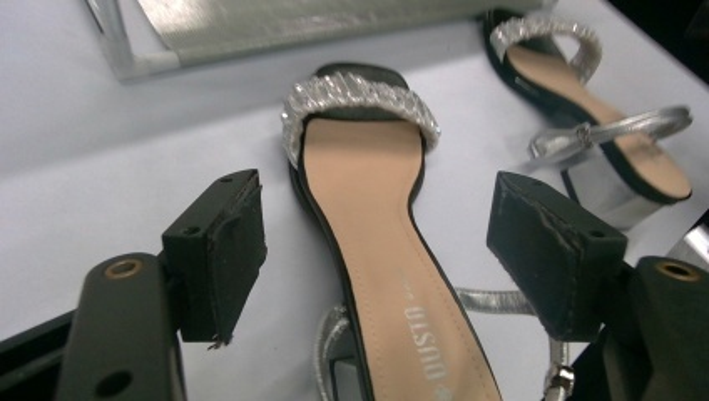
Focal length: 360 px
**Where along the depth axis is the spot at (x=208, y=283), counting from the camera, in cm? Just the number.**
7.3

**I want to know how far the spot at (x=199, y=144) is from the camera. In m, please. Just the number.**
0.206

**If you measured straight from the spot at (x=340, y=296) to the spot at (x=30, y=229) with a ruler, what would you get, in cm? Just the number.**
14.4

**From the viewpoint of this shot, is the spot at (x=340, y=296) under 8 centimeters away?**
No

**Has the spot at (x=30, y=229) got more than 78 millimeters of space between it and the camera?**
Yes

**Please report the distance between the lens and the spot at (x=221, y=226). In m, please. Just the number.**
0.078

